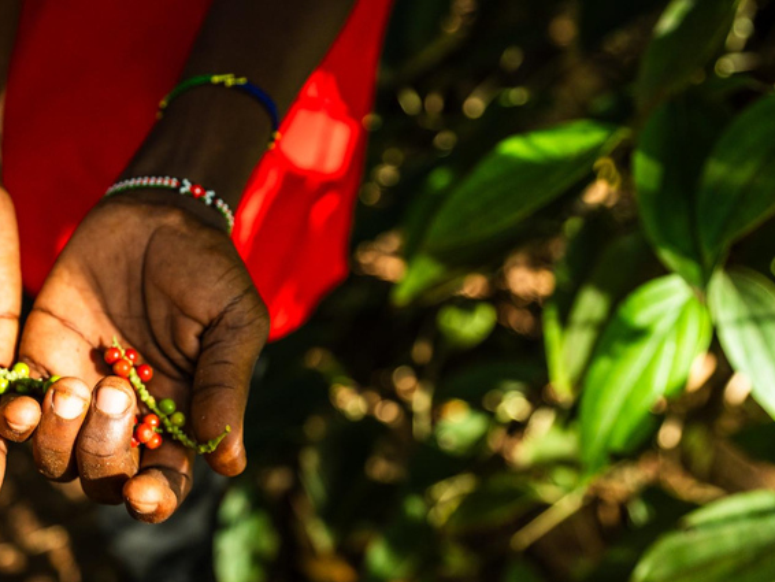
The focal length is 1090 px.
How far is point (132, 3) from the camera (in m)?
0.559
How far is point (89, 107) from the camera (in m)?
0.559
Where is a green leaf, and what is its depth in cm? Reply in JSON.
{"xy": [640, 366], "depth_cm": 51.4}
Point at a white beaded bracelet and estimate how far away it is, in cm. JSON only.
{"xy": [180, 188], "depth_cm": 52.6}
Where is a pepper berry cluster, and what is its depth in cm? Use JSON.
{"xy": [18, 371], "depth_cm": 49.0}
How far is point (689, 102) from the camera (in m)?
0.513
